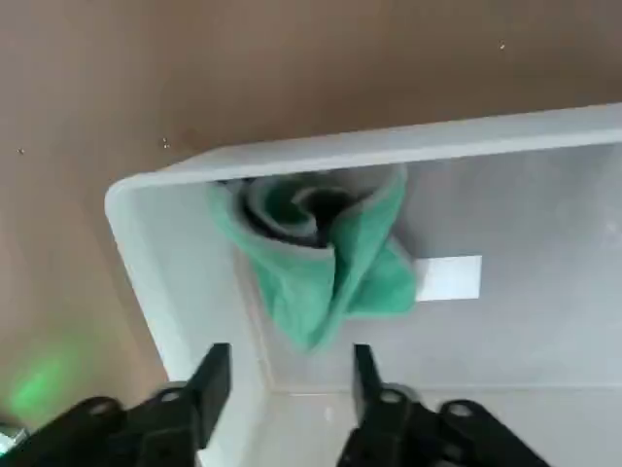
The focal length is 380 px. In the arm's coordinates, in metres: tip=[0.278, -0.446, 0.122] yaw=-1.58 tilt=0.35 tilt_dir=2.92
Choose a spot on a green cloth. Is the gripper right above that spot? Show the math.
Green cloth: pixel (335, 264)
Where the gripper would land: (309, 273)
Gap right in the image: about 0.014 m
Gap up in the image: about -0.004 m
Image right, in the arm's axes = (cos(yaw), sin(yaw)) = (cos(-1.58), sin(-1.58)) = (-0.009, -1.000)
Image up, in the arm's axes = (-sin(yaw), cos(yaw)) = (1.000, -0.009)
Move = gap right * image right + gap up * image up = 0.014 * (-0.009, -1.000) + (-0.004) * (1.000, -0.009) = (-0.004, -0.014) m
New position = tip + move = (0.278, -0.446) + (-0.004, -0.014) = (0.274, -0.460) m
Length of the move = sqrt((-0.004)^2 + (-0.014)^2) = 0.015 m
Lined up (within 0.02 m)? 0.015 < 0.02, so yes
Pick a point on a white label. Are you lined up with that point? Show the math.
White label: pixel (449, 278)
Where the gripper would land: (309, 273)
Gap right in the image: about 0.095 m
Gap up in the image: about -0.034 m
Image right, in the arm's axes = (cos(yaw), sin(yaw)) = (cos(-1.58), sin(-1.58)) = (-0.009, -1.000)
Image up, in the arm's axes = (-sin(yaw), cos(yaw)) = (1.000, -0.009)
Move = gap right * image right + gap up * image up = 0.095 * (-0.009, -1.000) + (-0.034) * (1.000, -0.009) = (-0.035, -0.095) m
New position = tip + move = (0.278, -0.446) + (-0.035, -0.095) = (0.243, -0.541) m
Length of the move = sqrt((-0.035)^2 + (-0.095)^2) = 0.101 m
Lined up (within 0.02 m)? 0.101 >= 0.02, so no
